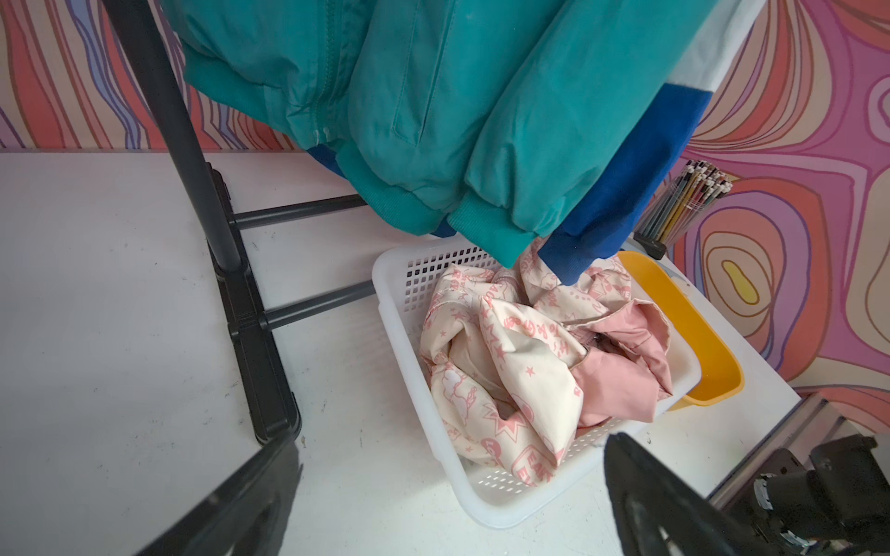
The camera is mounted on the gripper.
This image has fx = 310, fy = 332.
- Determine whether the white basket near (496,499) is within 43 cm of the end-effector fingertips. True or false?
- true
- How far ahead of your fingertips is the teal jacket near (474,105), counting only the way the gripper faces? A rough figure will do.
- about 15 cm
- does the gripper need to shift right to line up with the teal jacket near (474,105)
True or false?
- true
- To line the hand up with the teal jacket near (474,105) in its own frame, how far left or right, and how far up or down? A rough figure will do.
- 2 cm to the right and 9 cm up
